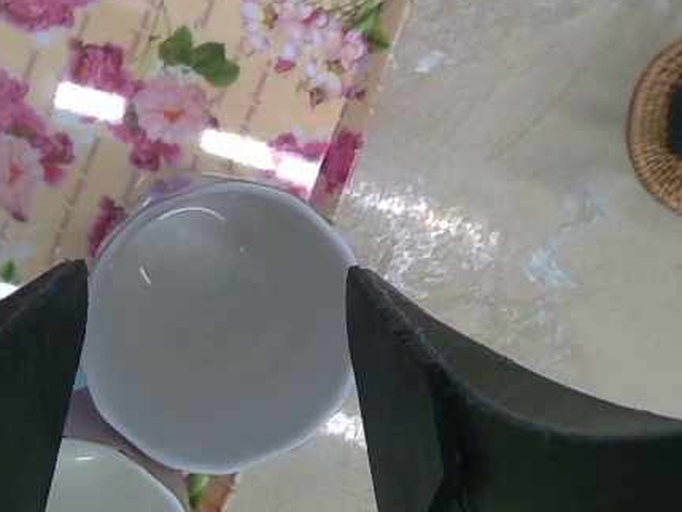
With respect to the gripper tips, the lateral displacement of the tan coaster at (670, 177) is 228 mm right.
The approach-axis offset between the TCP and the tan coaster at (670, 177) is 130 mm.
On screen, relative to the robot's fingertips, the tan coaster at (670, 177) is higher.
